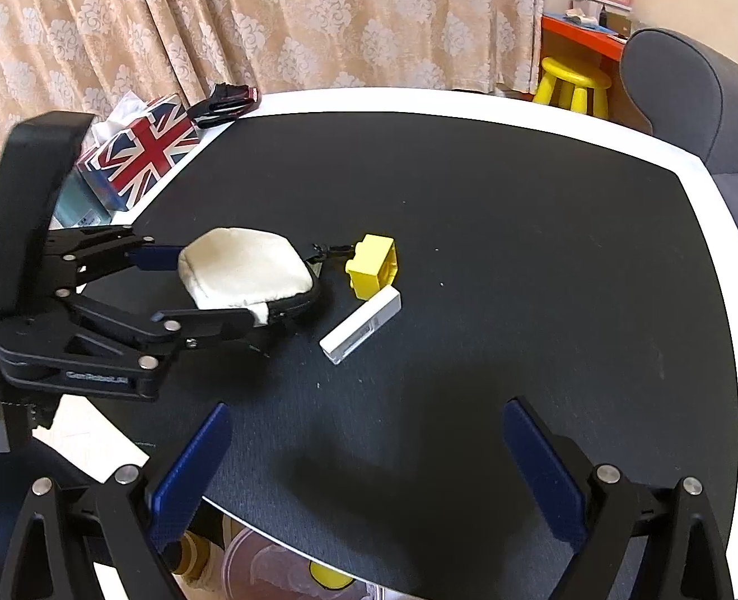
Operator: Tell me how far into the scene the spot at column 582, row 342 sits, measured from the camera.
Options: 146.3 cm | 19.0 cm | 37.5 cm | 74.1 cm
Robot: 19.0 cm
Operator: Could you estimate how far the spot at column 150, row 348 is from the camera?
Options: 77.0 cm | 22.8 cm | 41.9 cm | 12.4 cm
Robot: 12.4 cm
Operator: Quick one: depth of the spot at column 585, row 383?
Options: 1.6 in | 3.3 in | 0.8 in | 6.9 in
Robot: 6.9 in
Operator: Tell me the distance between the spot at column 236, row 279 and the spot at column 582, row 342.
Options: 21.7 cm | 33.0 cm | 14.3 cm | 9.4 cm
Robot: 21.7 cm
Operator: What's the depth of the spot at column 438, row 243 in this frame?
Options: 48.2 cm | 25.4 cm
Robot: 25.4 cm
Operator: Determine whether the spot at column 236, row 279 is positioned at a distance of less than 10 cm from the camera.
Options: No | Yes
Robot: No
